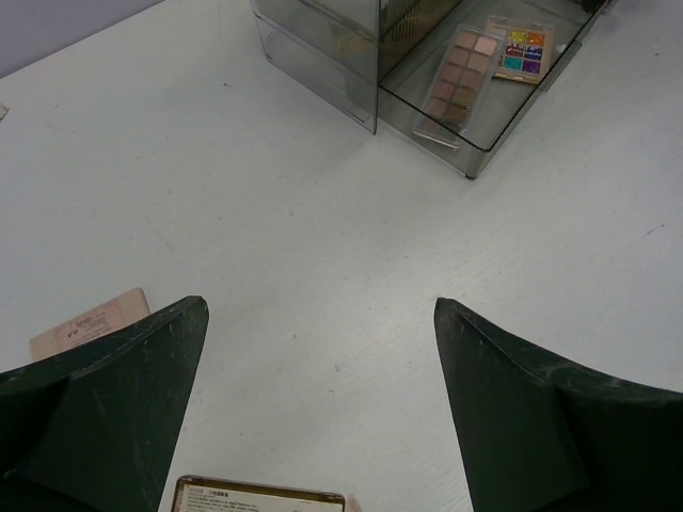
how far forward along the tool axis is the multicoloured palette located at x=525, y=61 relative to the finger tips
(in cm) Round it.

35 centimeters

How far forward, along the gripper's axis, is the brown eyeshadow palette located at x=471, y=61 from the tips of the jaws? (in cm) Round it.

34 centimeters

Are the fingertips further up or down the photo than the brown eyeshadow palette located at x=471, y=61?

down

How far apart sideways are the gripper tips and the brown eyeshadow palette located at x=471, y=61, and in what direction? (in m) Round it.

0.14 meters to the right

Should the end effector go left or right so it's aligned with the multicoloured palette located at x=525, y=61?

right

